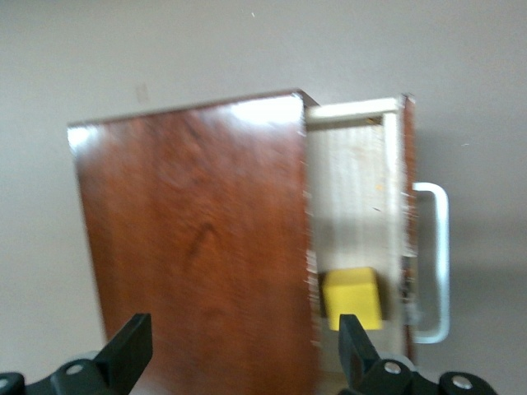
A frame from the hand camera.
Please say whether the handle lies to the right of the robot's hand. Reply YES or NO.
YES
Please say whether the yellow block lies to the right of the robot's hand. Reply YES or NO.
YES
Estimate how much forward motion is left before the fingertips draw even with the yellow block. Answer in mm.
roughly 151 mm
